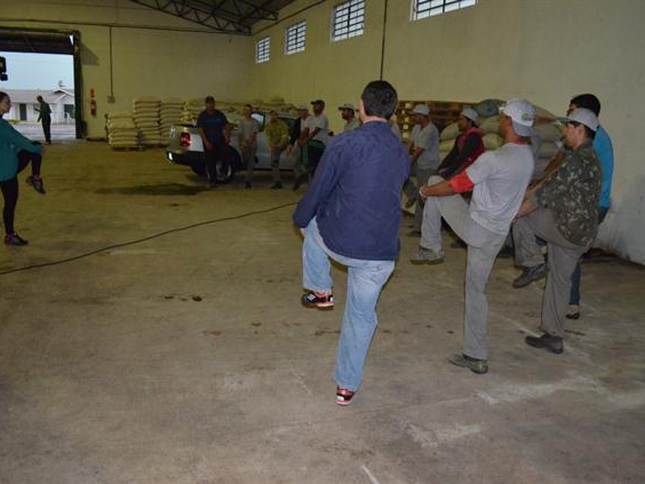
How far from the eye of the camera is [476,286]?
379 centimetres

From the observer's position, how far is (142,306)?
4952 millimetres

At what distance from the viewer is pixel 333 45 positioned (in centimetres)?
1660

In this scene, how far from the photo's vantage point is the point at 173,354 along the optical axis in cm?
401

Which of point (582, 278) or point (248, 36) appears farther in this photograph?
point (248, 36)

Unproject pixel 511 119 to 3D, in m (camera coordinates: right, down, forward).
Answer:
(1.22, -0.79, 3.62)

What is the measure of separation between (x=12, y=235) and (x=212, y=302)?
3197mm

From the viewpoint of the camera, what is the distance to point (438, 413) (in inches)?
133

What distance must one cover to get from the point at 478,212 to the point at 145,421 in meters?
2.42

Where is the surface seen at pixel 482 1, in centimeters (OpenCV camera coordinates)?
(281, -423, 991)

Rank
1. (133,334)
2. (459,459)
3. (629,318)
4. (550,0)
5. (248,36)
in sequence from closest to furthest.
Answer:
(459,459), (133,334), (629,318), (550,0), (248,36)

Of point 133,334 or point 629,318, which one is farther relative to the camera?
point 629,318

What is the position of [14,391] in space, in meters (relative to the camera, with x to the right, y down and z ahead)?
(-1.87, 0.91, 3.38)

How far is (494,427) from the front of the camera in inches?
128

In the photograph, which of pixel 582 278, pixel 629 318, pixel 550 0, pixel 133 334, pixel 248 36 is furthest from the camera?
pixel 248 36

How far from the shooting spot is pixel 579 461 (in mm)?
2965

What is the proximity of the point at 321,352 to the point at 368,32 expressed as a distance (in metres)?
11.9

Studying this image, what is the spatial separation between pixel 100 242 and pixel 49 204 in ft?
9.57

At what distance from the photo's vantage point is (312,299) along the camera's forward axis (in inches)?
136

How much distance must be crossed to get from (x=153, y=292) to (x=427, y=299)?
263 centimetres

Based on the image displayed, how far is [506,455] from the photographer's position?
9.77 ft

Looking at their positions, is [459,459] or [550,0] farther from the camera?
[550,0]

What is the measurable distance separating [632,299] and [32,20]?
24.3 metres
